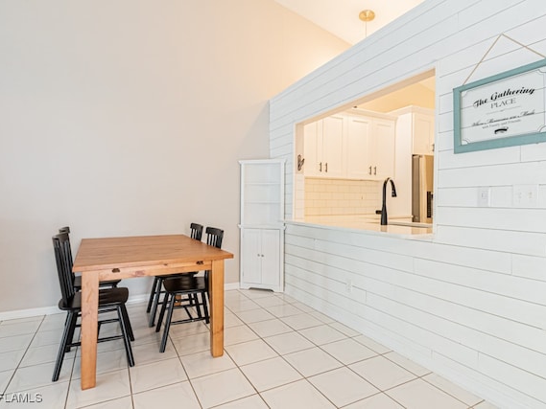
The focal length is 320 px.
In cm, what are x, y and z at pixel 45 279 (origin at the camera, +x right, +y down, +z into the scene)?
(-239, 79, 346)

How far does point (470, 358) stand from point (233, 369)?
156cm

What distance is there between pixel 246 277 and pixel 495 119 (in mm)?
3332

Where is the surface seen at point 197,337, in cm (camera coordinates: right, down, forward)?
(-66, 117, 283)

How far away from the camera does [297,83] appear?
12.5ft

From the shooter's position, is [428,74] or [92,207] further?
[92,207]

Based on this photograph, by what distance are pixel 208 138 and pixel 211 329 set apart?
98.4 inches

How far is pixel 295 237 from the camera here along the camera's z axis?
13.0ft

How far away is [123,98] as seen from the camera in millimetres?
3717

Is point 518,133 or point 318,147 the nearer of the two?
point 518,133

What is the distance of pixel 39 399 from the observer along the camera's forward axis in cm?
197

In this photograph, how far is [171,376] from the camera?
2.20 m

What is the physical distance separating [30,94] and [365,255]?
3.69 m

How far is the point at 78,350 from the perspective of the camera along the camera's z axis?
103 inches

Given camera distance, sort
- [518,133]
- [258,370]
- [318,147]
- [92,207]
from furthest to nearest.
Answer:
1. [318,147]
2. [92,207]
3. [258,370]
4. [518,133]

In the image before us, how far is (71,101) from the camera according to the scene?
11.5 feet

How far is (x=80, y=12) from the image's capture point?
11.5 ft

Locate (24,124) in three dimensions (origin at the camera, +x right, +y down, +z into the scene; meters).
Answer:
(-2.51, -0.81, 3.33)

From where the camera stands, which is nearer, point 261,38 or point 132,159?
point 132,159

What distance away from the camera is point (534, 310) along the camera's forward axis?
1665 millimetres

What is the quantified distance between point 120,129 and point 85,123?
34 centimetres

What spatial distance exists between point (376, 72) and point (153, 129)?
2.60 meters

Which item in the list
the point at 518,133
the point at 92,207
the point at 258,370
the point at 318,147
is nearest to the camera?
the point at 518,133
